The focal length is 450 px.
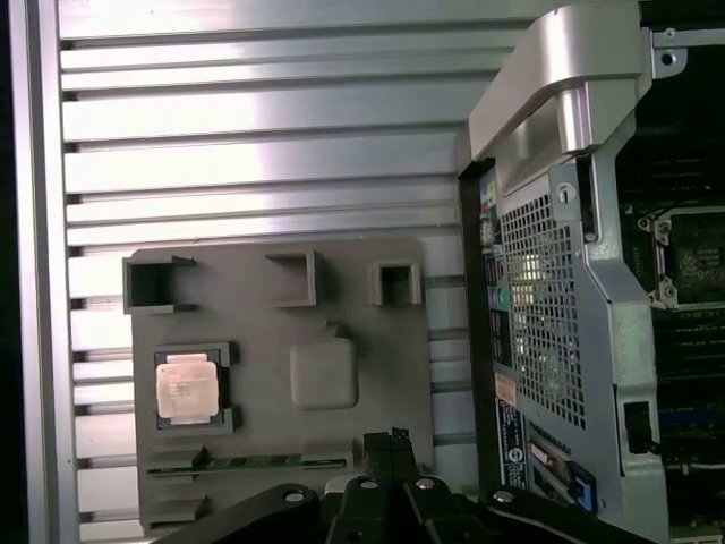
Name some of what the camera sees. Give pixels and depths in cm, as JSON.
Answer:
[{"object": "slatted desk", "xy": [262, 149], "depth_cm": 34.3}, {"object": "case", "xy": [544, 295], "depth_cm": 23.2}, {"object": "cpu", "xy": [187, 387], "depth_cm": 31.5}, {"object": "tray", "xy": [262, 341], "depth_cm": 33.2}]

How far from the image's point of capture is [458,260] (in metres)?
0.344

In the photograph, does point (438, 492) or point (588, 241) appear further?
point (588, 241)

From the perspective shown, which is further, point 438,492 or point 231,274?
point 231,274

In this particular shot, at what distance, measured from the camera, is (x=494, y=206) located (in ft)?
0.983

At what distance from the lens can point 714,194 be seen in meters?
0.327

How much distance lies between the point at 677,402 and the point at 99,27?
51.8 centimetres

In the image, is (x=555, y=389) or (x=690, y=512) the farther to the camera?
(x=690, y=512)

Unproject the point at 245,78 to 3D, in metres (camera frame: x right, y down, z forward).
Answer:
(-0.089, -0.153, 0.345)

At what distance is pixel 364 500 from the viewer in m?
0.102

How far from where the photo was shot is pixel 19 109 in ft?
1.112

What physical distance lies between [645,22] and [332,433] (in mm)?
298

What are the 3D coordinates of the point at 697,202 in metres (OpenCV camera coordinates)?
(0.248, -0.055, 0.327)

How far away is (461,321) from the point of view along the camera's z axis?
34.2cm

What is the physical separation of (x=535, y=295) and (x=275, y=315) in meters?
0.182

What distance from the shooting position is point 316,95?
345 millimetres

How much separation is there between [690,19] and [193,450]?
0.372 m

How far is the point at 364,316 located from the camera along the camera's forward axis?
335mm
